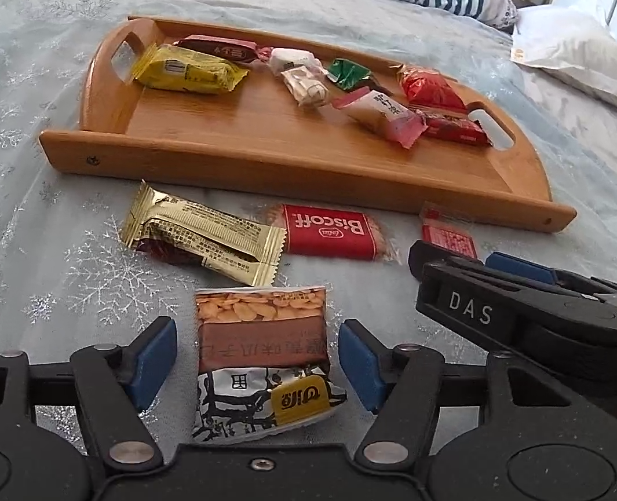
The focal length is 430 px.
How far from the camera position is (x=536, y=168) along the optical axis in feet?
1.067

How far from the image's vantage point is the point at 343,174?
24.1cm

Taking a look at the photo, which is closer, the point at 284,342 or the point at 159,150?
the point at 284,342

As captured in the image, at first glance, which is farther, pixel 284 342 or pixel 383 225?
pixel 383 225

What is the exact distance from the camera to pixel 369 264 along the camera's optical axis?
223mm

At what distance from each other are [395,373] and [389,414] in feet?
0.080

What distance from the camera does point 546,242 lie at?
0.974 ft

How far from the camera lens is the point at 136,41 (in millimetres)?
318

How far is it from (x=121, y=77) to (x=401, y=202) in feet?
0.700

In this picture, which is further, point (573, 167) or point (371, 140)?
point (573, 167)

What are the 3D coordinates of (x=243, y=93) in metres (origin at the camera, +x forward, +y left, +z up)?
(0.319, 0.049, 0.122)

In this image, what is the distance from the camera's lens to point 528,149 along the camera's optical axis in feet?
1.121

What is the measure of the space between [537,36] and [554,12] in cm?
22.5

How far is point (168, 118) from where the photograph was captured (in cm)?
26.8

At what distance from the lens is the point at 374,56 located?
17.06 inches

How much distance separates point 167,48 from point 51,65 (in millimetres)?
103

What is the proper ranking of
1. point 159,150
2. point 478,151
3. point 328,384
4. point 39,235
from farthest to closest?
point 478,151, point 159,150, point 39,235, point 328,384

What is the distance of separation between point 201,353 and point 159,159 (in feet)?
0.401

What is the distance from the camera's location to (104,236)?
0.618ft

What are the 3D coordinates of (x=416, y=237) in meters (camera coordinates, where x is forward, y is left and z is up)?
(0.255, -0.065, 0.007)

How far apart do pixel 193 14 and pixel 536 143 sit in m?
0.423

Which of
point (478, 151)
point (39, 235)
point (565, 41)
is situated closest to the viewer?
point (39, 235)

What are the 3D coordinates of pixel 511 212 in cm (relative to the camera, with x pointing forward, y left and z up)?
(28.4, -14.5, 2.5)
